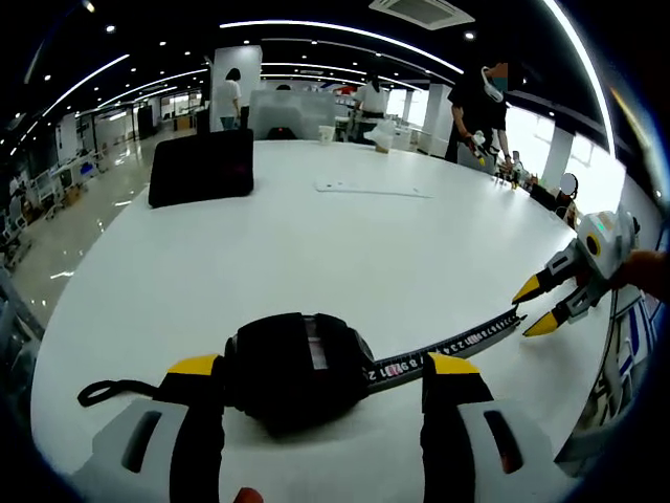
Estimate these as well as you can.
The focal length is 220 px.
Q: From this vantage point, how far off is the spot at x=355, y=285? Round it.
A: 25 cm
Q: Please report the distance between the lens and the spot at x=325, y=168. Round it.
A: 60 cm
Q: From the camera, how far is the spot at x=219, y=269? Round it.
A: 25 cm
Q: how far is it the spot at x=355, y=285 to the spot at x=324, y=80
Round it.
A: 686 cm
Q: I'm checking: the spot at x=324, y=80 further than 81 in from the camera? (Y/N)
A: Y
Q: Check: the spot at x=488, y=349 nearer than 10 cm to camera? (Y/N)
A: N
